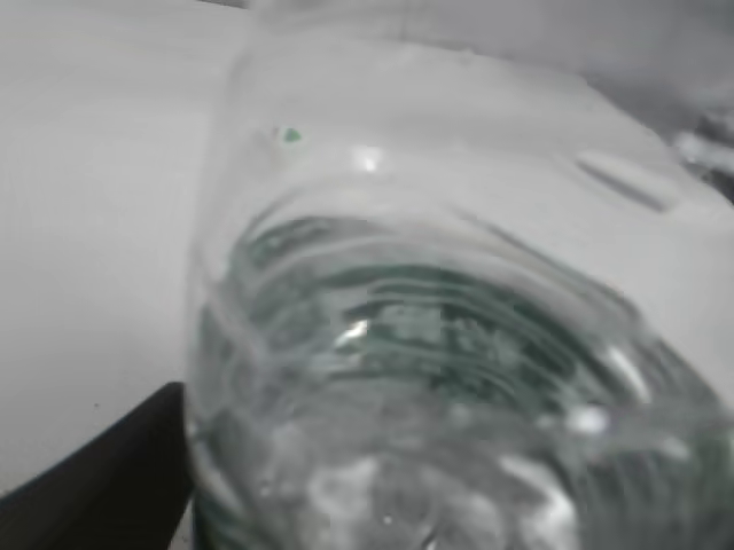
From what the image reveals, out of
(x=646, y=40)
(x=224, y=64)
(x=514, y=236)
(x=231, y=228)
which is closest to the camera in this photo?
(x=231, y=228)

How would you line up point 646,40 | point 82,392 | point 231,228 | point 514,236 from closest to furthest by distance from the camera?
point 82,392
point 231,228
point 514,236
point 646,40

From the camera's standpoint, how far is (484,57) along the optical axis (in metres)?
0.62

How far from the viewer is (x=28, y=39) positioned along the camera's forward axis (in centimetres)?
42.4

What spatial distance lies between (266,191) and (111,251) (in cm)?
8.7

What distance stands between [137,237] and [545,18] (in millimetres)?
574

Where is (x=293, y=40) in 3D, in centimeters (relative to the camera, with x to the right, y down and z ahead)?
(-7.2, -20.8, 54.8)

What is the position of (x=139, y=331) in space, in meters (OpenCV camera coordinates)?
(-0.080, 0.027, 0.200)

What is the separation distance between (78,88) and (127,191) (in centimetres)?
13.8

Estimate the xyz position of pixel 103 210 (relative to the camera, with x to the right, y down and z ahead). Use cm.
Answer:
(-11.9, -2.0, 25.7)

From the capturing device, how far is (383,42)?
0.60m

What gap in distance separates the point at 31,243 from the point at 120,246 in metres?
0.03

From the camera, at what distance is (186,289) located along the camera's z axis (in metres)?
0.22

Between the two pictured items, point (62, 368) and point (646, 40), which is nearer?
point (62, 368)

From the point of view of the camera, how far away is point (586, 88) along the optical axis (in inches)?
23.10

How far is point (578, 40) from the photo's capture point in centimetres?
66.8

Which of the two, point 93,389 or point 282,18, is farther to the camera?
point 282,18

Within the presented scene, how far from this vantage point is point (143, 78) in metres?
0.40

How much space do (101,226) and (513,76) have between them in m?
0.46

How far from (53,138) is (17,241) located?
0.10 m

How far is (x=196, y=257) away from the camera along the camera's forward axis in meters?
0.24

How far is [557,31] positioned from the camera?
0.66 metres

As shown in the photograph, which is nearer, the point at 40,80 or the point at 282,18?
the point at 40,80
